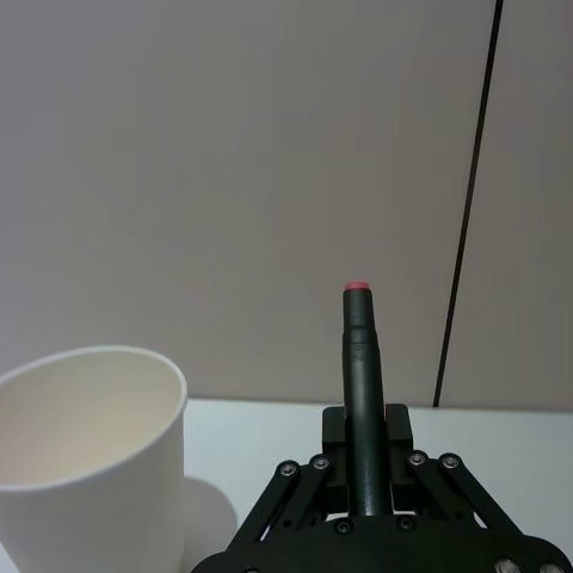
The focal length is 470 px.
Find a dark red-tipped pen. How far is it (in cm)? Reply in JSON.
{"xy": [358, 358], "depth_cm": 17.2}
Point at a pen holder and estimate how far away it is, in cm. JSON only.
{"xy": [74, 458], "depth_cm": 23.1}
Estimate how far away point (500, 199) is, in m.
0.301
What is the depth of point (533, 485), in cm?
31.0
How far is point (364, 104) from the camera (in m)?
0.279
